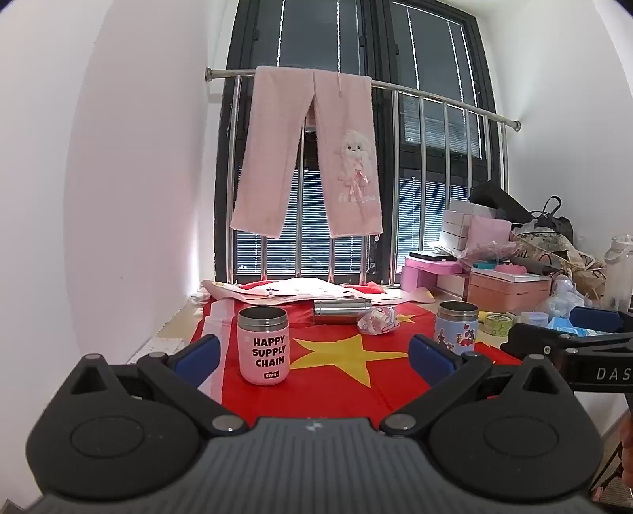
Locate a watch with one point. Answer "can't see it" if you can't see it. can't see it
Which is farther out, the surface at (148, 319) or the surface at (219, 240)? Tell me briefly. the surface at (219, 240)
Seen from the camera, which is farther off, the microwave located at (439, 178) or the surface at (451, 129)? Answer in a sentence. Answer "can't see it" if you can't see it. can't see it
Where in the image can you see the red flag? Answer "can't see it" if you can't see it. (336, 379)
Which sits further from the lens, the surface at (303, 373) or the surface at (341, 50)? Answer in a sentence. The surface at (341, 50) is the farther one.
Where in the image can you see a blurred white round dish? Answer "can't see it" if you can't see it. can't see it
